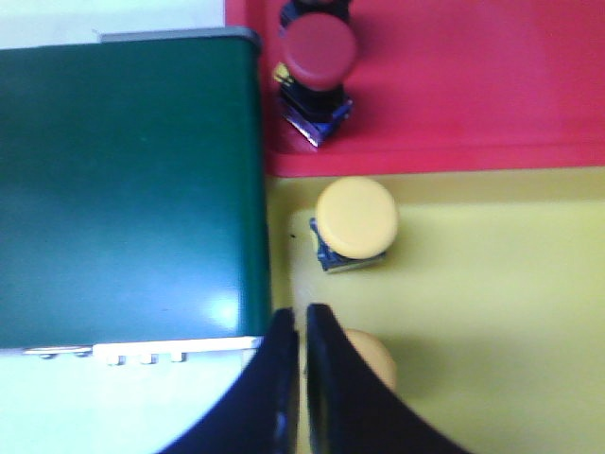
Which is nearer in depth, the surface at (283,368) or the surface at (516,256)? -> surface at (283,368)
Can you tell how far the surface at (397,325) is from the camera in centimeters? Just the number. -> 27.7
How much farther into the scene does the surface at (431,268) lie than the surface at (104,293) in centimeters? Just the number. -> 6.9
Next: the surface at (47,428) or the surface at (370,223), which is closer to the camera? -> surface at (370,223)
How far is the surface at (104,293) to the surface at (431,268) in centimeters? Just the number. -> 18.3
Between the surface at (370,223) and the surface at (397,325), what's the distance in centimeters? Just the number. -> 9.2
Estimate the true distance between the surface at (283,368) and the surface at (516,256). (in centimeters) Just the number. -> 24.1
